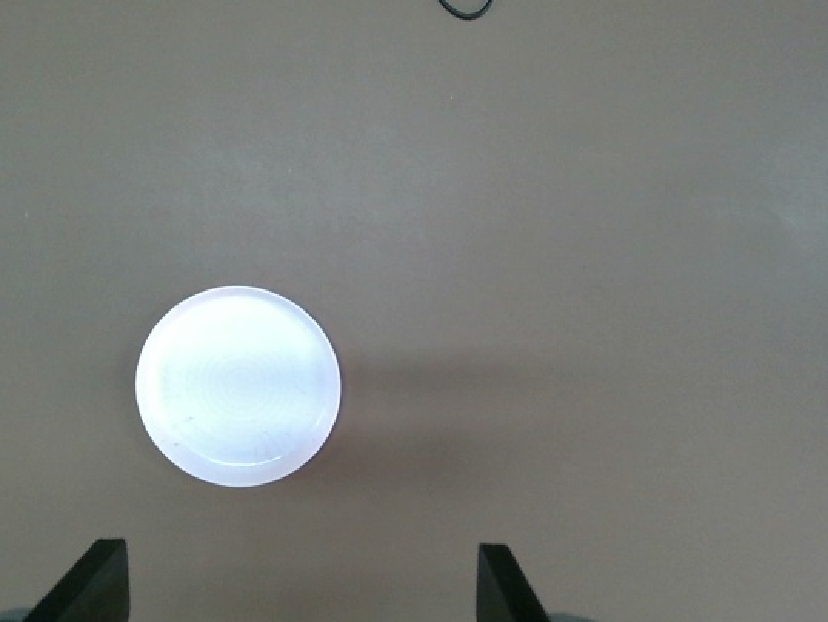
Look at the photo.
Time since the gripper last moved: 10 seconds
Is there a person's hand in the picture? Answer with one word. No
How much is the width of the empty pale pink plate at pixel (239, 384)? Something like 0.187 m.
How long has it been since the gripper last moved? It has been 10 seconds since the gripper last moved.
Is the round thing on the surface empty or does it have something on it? It looks empty.
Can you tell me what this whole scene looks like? A round, whitish dish-like object sits on a plain brownish-grey surface, with soft shadows stretching to its right. Two dark gripper fingers poke in from the bottom edge, and a small loop of dark cord shows at the top.
